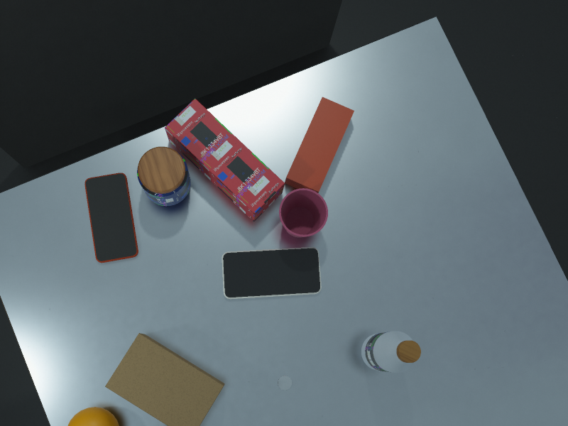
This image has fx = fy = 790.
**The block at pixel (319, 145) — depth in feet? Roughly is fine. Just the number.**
4

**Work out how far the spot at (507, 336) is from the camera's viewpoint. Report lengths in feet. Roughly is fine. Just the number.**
4

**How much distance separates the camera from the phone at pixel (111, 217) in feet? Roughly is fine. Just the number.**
4

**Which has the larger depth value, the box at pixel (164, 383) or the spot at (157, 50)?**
spot at (157, 50)

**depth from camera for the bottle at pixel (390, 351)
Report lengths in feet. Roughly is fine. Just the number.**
4

